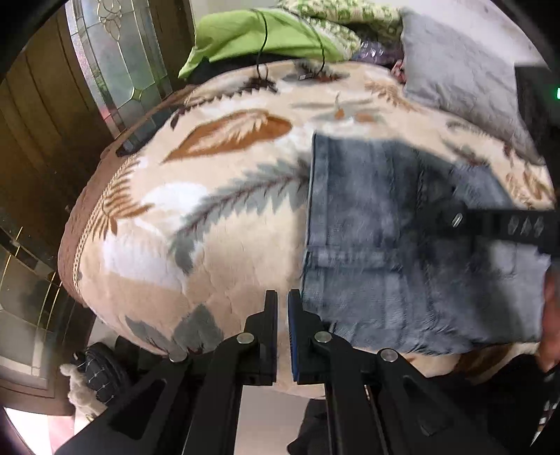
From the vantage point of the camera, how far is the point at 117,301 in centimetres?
15.9

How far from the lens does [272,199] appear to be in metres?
0.187

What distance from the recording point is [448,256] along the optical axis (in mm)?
124

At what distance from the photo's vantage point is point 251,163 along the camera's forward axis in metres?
0.210

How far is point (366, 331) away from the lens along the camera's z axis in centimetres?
11.4

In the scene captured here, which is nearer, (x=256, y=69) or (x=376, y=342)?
(x=376, y=342)

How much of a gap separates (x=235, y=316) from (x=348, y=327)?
8.0 cm

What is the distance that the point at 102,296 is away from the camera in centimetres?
16.3

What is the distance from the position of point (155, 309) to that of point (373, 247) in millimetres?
176

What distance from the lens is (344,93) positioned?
0.333 meters

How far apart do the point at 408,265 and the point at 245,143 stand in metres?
0.208

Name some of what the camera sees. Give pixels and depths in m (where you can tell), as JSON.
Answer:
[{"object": "grey pillow", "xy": [455, 70]}, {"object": "green cloth", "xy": [252, 35]}, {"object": "wood-and-glass door", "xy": [116, 63]}, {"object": "black cable", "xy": [260, 53]}, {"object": "leaf-patterned beige blanket", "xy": [210, 228], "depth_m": 0.176}]

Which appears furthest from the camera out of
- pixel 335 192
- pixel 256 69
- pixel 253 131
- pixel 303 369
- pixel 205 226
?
pixel 256 69

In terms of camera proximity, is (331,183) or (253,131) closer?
(331,183)

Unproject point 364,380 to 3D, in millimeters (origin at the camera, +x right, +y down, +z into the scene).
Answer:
(30, 50, 60)

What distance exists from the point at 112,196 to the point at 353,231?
0.903ft

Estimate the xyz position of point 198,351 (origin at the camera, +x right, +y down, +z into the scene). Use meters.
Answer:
(-0.062, 0.086, 0.141)

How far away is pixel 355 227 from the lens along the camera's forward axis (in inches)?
5.64
